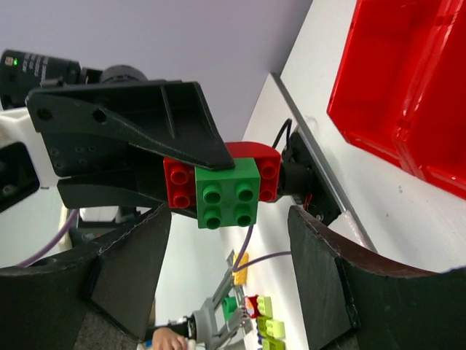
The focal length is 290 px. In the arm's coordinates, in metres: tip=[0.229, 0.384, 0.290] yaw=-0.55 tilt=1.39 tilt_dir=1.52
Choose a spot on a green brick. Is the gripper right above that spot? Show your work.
Green brick: at (227, 193)
Where the gripper would land: (228, 209)
Offset right in the image ≈ 0.010 m
Offset up in the image ≈ 0.007 m
Image right, in the arm's axes = (cos(yaw), sin(yaw)) = (cos(-0.55), sin(-0.55)) = (0.853, -0.523)
Image up, in the arm's axes = (-sin(yaw), cos(yaw)) = (0.523, 0.853)
Move = offset right × image right + offset up × image up = 0.010 × (0.853, -0.523) + 0.007 × (0.523, 0.853) = (0.012, 0.001) m
Goal = tip + move = (0.229, 0.384) + (0.012, 0.001) = (0.241, 0.385) m
Distance to move = √(0.012² + 0.001²) = 0.012 m
Lined up (within 0.02 m)? 0.012 < 0.02, so yes
